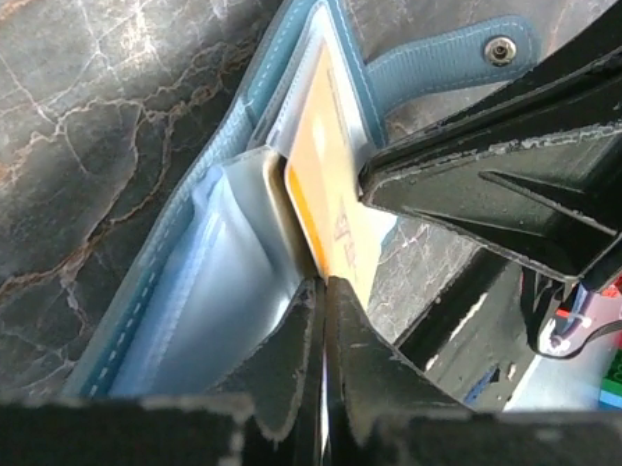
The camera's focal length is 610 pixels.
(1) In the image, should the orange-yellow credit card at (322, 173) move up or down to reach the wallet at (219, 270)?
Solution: Down.
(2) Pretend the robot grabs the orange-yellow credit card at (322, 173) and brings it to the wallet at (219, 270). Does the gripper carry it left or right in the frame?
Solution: Left.
